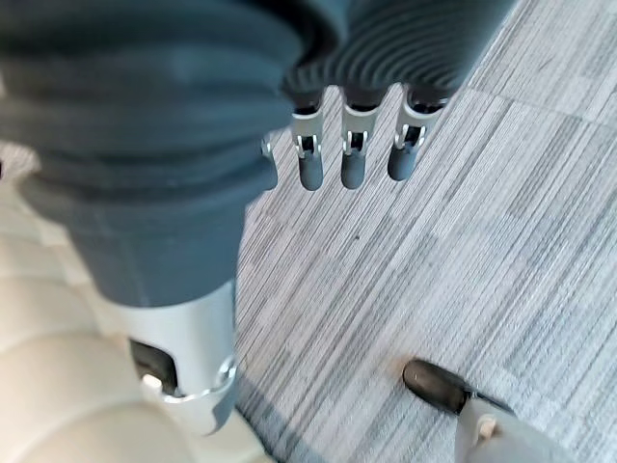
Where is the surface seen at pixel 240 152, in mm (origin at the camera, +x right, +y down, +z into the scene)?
(-10, -17, 54)

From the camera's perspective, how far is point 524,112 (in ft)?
1.831

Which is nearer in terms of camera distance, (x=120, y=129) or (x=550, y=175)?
(x=120, y=129)

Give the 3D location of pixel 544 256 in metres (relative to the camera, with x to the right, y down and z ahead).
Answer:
(0.419, 0.016, 0.513)

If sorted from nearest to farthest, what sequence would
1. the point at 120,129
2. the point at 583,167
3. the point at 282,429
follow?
1. the point at 120,129
2. the point at 583,167
3. the point at 282,429

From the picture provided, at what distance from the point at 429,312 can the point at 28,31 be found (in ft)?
2.035

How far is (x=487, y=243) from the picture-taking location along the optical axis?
54.9 centimetres

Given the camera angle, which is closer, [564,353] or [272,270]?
[564,353]

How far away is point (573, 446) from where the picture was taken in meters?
0.455

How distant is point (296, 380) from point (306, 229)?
33.0cm

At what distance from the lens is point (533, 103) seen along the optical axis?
1.820 feet

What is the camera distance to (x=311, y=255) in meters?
0.680

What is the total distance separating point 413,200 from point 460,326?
9.93 inches

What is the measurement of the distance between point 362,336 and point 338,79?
0.588 meters

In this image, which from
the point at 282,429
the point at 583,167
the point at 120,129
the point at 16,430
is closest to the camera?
the point at 120,129

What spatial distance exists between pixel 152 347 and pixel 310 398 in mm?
640

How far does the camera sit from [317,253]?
2.216ft

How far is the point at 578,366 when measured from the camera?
470 mm

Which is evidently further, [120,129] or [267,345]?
[267,345]

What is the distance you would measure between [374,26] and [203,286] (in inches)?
2.44

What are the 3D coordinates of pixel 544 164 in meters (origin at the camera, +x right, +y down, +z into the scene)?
(0.436, -0.144, 0.533)

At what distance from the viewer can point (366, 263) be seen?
628 millimetres

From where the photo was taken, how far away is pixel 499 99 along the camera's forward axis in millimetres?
580
